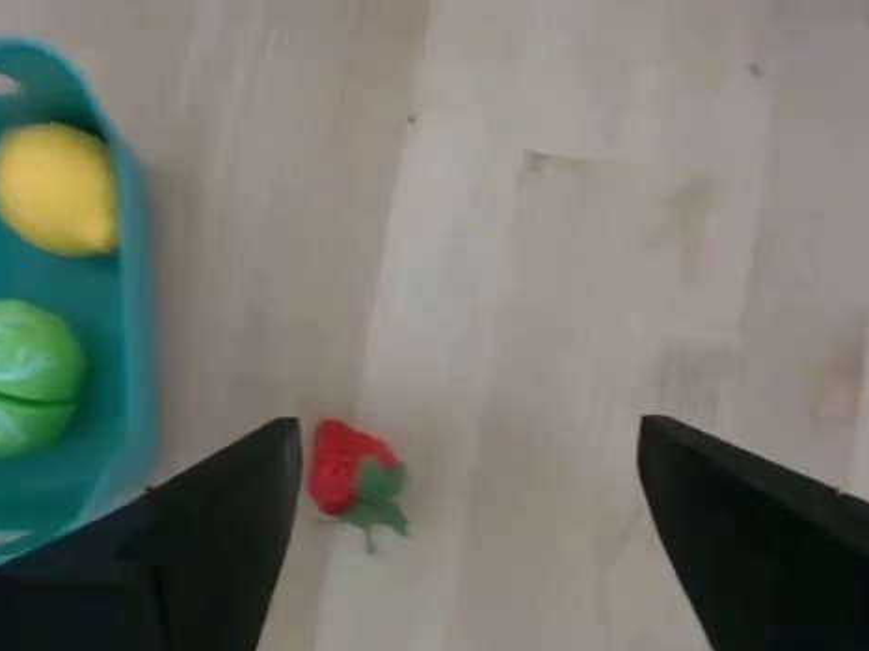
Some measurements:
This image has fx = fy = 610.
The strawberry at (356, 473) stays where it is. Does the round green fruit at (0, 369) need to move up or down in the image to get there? Down
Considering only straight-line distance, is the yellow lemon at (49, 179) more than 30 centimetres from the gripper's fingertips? No
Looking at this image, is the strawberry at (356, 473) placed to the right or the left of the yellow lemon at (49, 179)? Right
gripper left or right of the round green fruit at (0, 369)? Right
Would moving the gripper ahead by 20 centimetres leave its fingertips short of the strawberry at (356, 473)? No
